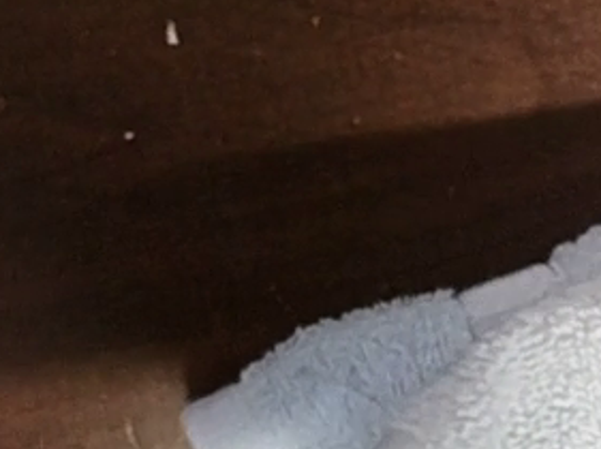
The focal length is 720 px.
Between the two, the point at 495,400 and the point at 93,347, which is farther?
the point at 93,347

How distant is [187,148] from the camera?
5.61 inches

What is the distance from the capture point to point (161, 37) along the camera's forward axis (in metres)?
0.14

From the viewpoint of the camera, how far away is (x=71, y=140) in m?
0.14

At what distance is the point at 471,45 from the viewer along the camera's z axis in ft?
0.47

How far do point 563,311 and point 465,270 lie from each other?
29 mm

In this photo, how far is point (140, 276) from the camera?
0.15 m

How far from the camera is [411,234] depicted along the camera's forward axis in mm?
148

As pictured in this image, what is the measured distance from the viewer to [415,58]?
14.2 centimetres

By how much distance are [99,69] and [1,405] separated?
3.01 inches

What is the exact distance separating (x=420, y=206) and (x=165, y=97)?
5.6 centimetres

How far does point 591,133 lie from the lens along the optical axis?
147 millimetres

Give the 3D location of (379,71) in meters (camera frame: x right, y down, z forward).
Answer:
(0.016, -0.031, 0.142)

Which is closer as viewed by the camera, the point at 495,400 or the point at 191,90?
the point at 495,400

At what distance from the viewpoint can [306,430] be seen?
0.13 m

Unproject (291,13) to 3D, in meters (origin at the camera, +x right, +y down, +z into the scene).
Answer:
(-0.002, -0.042, 0.139)

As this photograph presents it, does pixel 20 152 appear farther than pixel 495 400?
Yes

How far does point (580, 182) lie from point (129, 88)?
0.10m

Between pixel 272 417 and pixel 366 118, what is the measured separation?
62 millimetres

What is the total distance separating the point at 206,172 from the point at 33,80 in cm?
4.1

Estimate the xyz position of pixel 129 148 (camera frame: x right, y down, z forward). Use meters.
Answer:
(-0.035, -0.015, 0.142)
